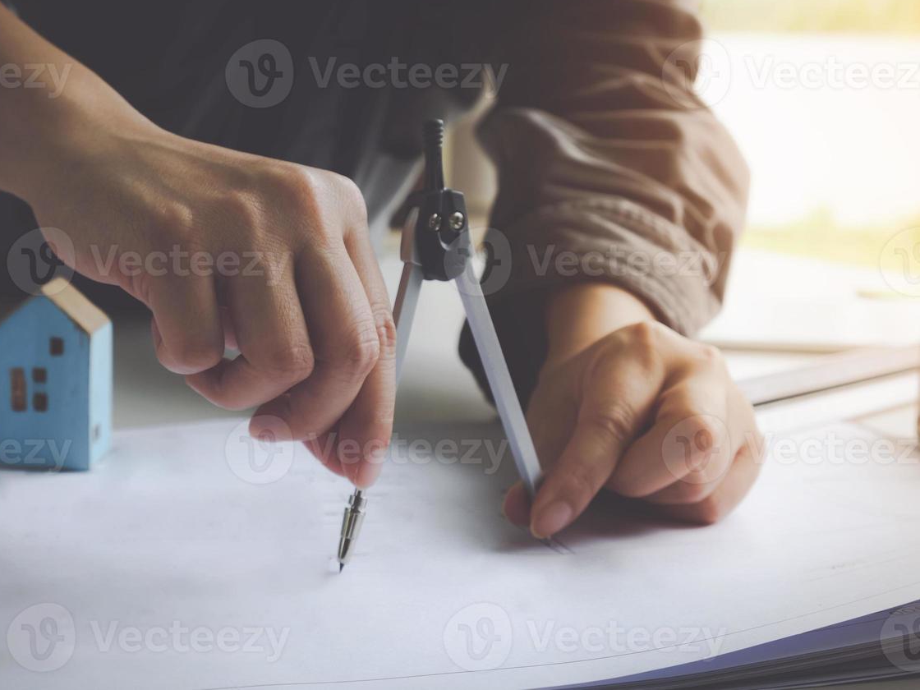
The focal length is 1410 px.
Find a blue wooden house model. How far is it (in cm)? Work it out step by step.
Position in the image: (53, 383)
Opposite edges: (46, 466), (58, 278)
Span in pixels = √((58 − 46)² + (466 − 278)²) = 188 px
Actual span ≈ 5.7 cm
Depth = focal length × actual span ÷ span in pixels = 1410 × 5.7 ÷ 188 = 42.8 cm
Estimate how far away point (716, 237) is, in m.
0.532
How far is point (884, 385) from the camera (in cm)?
53.1
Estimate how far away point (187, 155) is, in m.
0.342
